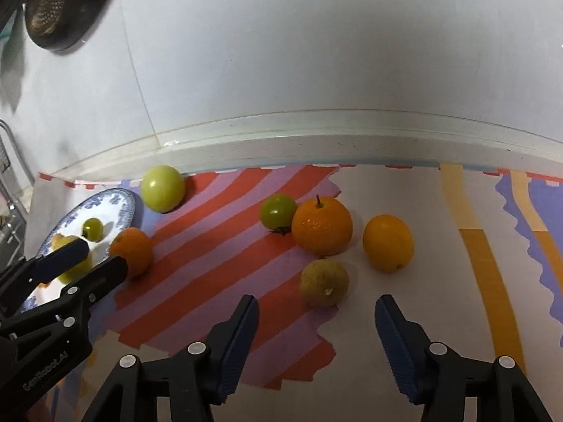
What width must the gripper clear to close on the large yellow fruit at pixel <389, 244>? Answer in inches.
Roughly 1.2in.
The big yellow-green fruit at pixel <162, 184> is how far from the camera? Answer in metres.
About 0.203m from the camera.
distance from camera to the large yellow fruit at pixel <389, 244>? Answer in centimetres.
Roughly 14.4cm.
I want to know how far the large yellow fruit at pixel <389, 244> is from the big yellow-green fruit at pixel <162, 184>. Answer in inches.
Somewhere around 8.0in.
